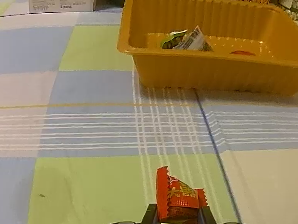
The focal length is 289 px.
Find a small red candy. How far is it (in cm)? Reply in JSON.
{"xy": [178, 197], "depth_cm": 15.2}
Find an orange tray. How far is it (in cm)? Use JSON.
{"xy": [265, 79], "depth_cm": 34.3}
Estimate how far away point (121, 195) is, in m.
0.24
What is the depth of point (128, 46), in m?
0.29
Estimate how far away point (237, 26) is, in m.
0.47
